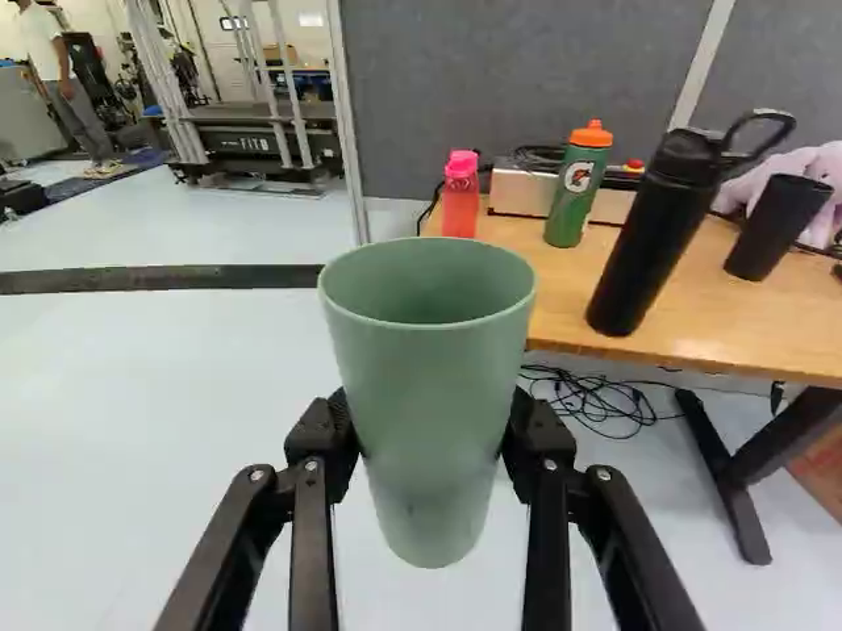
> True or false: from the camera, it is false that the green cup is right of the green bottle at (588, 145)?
true
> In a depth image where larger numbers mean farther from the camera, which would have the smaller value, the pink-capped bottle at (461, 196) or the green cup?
the green cup
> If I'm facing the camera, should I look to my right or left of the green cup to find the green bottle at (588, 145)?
left
